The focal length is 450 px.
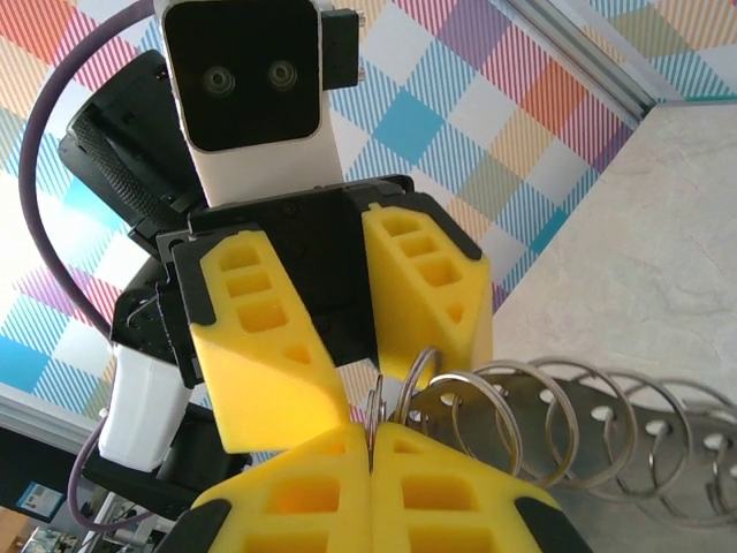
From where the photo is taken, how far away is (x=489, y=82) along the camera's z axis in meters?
0.718

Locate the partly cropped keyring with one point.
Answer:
(576,398)

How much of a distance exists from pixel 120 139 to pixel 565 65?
29.14 inches

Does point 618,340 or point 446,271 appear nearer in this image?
point 446,271

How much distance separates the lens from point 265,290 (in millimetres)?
110

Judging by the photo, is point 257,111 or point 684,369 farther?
point 684,369

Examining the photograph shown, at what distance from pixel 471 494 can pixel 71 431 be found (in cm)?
95.3

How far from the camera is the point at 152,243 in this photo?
0.236 metres

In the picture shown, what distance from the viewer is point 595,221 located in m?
0.680

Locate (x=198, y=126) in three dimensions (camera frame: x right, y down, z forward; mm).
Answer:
(-48, -44, 131)

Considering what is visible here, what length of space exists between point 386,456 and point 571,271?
669 mm

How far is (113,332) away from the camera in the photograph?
0.882ft

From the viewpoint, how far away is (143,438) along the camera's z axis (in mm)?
359

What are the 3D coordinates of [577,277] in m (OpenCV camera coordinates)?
(0.311, -0.002, 0.653)

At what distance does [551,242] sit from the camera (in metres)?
0.750

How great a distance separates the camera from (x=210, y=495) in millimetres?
66

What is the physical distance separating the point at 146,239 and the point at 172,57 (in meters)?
0.137

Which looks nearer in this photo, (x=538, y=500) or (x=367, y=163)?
(x=538, y=500)
